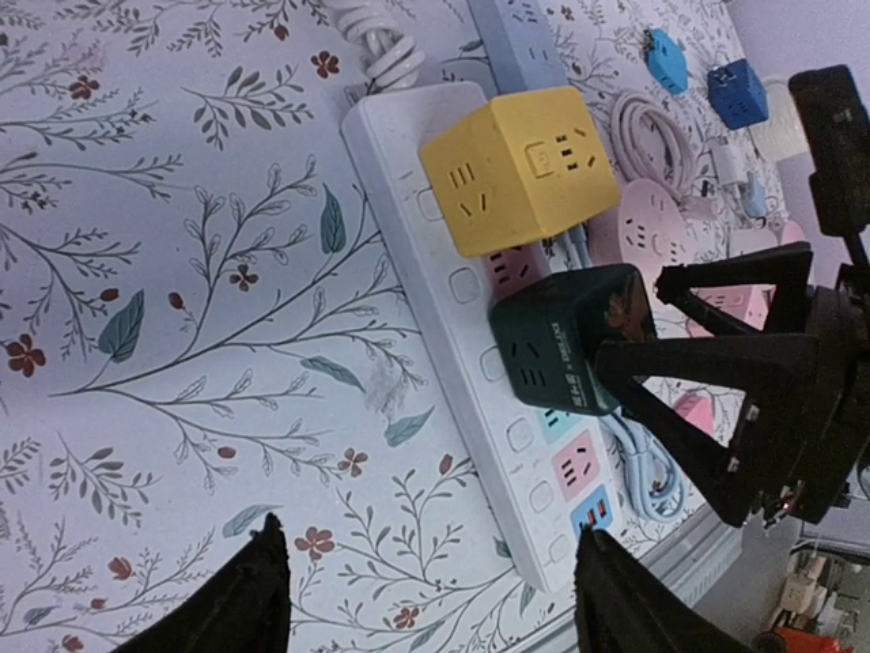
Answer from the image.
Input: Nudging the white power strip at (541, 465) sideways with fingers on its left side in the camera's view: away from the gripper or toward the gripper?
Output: away from the gripper
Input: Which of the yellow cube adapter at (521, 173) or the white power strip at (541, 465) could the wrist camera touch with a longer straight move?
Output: the white power strip
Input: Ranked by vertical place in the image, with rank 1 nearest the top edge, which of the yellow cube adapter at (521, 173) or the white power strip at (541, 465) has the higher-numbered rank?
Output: the white power strip
